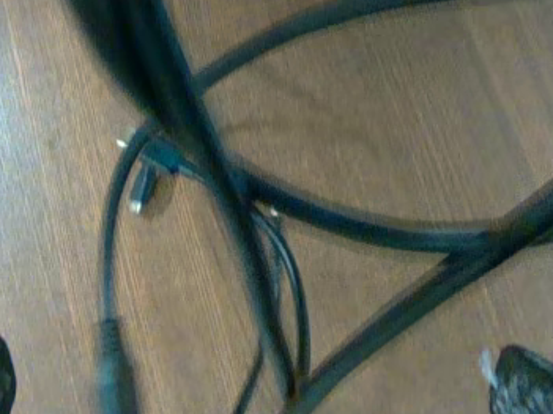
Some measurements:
Is the plug at (115, 372) rightward of where the gripper currently is? True or false?
Answer: false
How much reach is still needed along the approach axis to get level with the plug at (115, 372)? Answer in cm. Digits only.
Answer: 17.9
